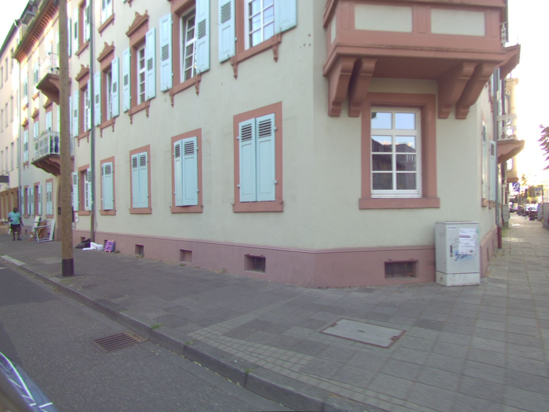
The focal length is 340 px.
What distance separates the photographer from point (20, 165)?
23.4 meters

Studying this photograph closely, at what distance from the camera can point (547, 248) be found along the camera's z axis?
10514 mm

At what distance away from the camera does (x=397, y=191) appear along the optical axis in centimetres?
602

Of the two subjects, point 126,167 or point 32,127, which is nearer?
point 126,167

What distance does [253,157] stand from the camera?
6.75 meters

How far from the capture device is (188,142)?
8414 mm

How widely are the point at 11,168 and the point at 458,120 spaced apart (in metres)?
30.2

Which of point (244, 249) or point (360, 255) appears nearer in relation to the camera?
point (360, 255)

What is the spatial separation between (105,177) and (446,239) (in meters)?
11.2

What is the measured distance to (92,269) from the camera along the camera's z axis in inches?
355

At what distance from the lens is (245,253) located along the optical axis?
6918mm

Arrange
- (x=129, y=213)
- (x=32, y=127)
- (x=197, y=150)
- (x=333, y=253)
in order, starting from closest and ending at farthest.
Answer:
1. (x=333, y=253)
2. (x=197, y=150)
3. (x=129, y=213)
4. (x=32, y=127)

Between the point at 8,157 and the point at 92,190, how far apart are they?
1904cm

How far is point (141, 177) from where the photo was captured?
34.1 feet

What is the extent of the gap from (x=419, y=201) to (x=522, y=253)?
580 centimetres

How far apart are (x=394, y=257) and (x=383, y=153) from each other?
5.84 ft

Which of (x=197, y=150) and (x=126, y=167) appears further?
(x=126, y=167)

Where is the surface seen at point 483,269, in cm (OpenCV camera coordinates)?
(337, 99, 538)

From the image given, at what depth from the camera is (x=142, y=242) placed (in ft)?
33.9

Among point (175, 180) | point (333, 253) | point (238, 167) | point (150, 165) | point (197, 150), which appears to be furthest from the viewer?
point (150, 165)

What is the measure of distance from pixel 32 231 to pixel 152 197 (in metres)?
14.6

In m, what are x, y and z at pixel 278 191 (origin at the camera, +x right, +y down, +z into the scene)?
(0.08, -0.26, 6.33)

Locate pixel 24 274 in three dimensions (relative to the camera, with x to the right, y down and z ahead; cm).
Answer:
(-653, 173, 925)
